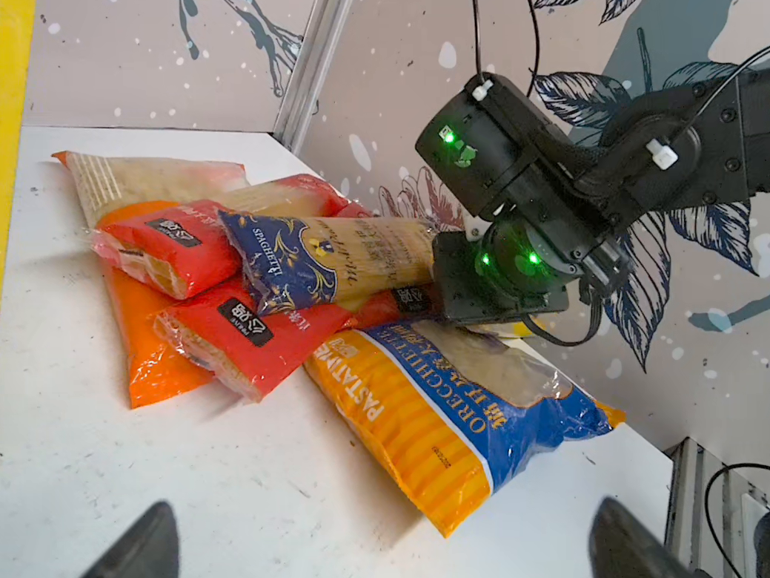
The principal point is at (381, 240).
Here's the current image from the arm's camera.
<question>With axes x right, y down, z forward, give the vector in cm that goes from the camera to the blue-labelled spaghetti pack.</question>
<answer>-4.3, 2.1, 40.3</answer>
